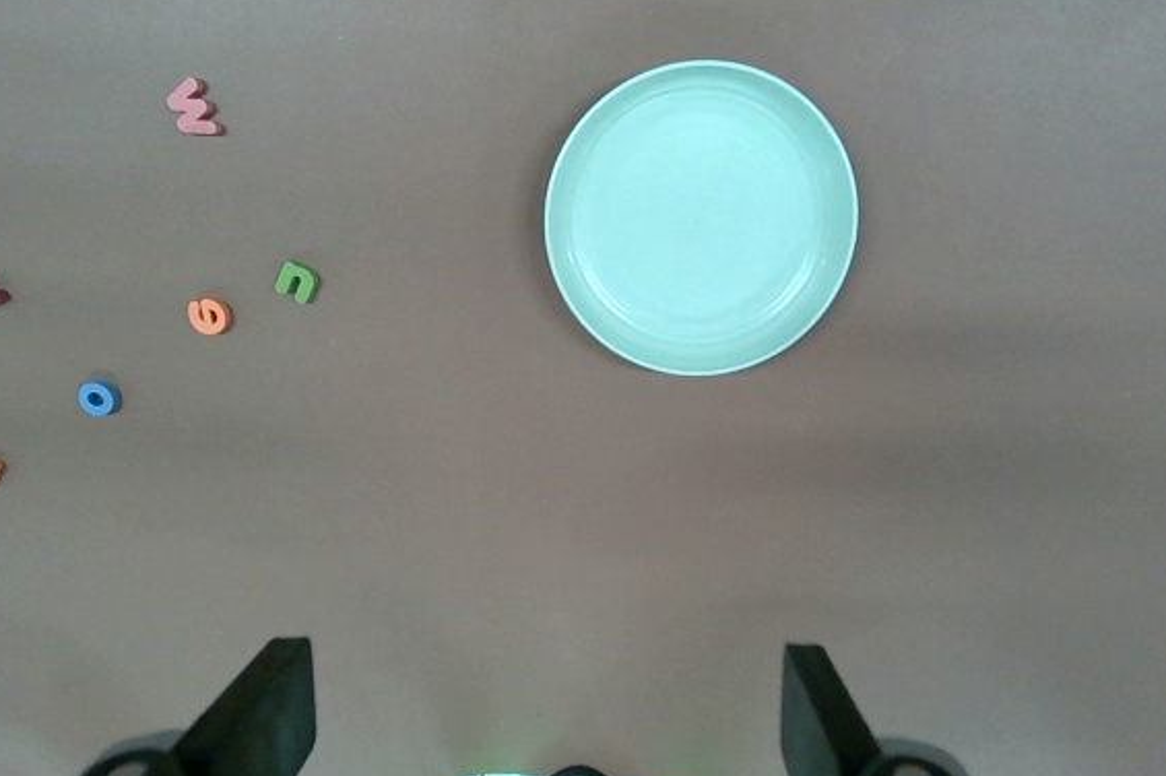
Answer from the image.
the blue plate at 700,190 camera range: 52.1 centimeters
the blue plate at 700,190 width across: 19.8 centimeters
